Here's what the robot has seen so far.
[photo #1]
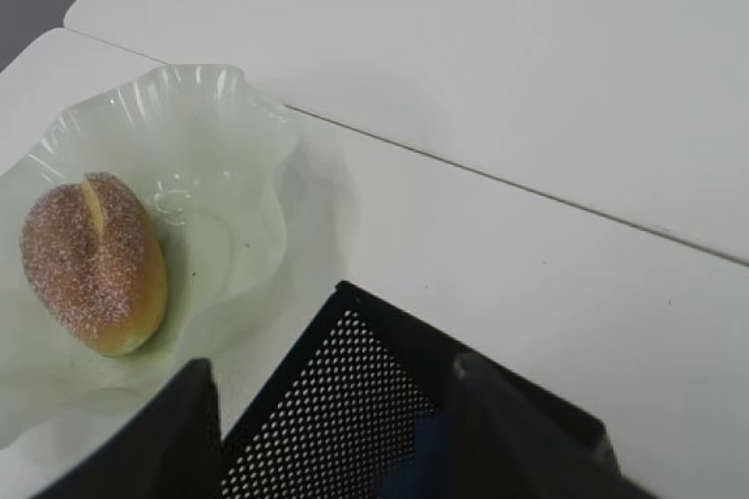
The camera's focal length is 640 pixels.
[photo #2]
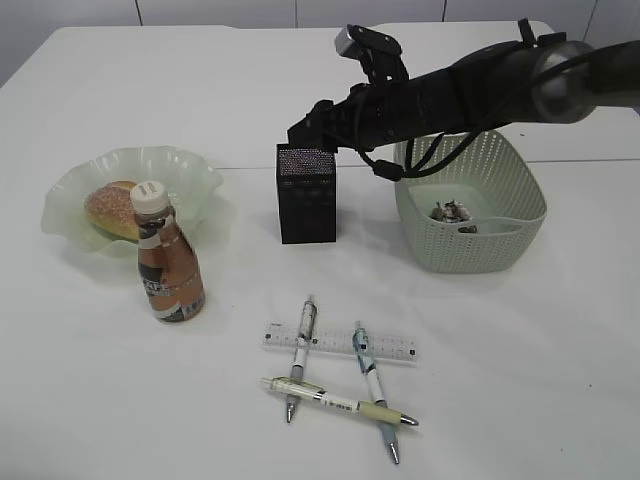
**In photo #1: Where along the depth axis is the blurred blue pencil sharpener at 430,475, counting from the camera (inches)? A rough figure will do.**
8 in.

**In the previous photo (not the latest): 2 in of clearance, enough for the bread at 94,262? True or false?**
False.

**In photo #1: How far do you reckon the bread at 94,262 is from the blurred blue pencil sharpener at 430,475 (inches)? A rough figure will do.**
7 in.

